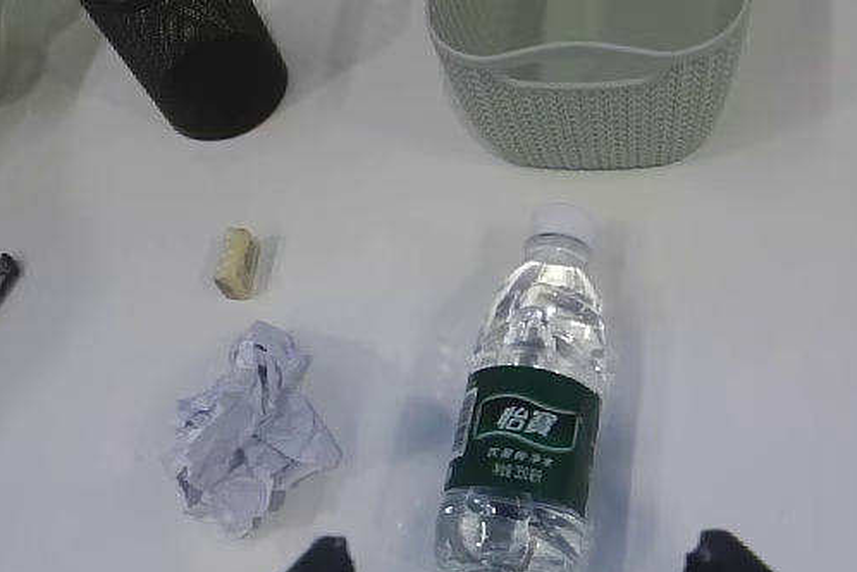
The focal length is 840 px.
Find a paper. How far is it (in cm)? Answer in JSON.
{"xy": [246, 433], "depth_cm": 37.0}
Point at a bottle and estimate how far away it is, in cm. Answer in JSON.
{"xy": [529, 422], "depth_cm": 33.9}
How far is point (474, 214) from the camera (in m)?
0.459
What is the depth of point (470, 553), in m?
0.326
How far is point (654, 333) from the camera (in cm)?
41.2
